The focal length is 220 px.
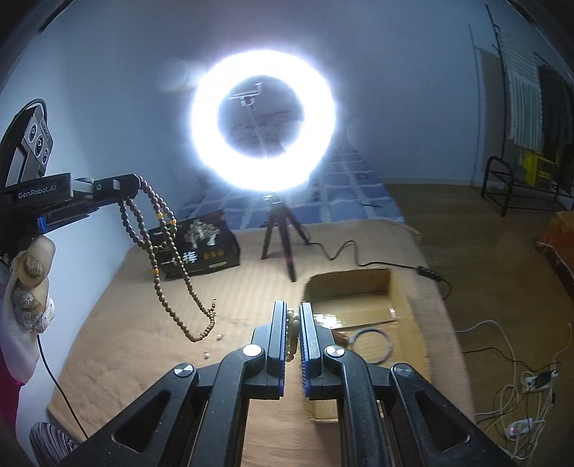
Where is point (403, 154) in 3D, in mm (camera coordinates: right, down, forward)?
(910, -757, 1467)

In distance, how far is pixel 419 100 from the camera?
115.8cm

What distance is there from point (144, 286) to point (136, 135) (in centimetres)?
67.5

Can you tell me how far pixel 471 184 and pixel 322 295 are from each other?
6.612ft

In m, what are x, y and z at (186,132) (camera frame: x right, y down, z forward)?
(-0.603, -0.686, 1.064)

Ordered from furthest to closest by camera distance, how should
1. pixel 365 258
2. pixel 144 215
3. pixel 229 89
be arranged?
pixel 144 215, pixel 365 258, pixel 229 89

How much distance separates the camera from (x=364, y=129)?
4.624 ft

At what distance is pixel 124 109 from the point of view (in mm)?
596

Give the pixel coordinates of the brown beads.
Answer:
(163, 230)

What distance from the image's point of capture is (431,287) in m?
0.413

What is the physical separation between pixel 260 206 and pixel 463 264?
99.8 cm

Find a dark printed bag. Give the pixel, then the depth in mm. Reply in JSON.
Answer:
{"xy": [199, 248], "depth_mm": 539}

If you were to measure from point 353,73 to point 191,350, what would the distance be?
1.765 metres

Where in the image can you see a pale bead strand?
(292, 331)

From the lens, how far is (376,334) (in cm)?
34.7

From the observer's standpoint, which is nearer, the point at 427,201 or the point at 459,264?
the point at 459,264

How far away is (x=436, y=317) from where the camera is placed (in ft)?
1.159

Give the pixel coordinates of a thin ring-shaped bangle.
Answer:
(370, 345)

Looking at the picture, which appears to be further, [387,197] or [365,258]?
[387,197]

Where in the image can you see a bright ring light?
[264,120]

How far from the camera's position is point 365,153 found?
5.011ft

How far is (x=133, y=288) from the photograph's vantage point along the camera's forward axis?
556 millimetres

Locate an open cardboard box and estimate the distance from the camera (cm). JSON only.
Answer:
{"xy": [362, 309], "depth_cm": 39.3}
